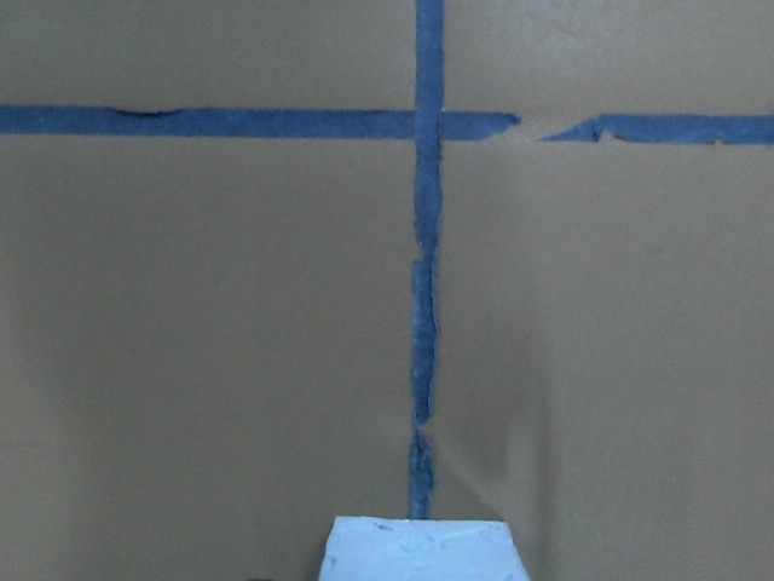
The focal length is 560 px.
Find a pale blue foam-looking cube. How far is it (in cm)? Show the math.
Pixel: (369, 550)
Endpoints: (327, 548), (515, 548)
Span in pixels = 515 - 327 = 188 px
Physical span: about 5.8 cm
Depth = focal length * physical span / span in pixels = 560 * 5.8 / 188 = 17.3 cm
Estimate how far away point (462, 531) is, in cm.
18.6
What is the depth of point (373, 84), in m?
0.19
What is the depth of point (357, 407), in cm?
19.5
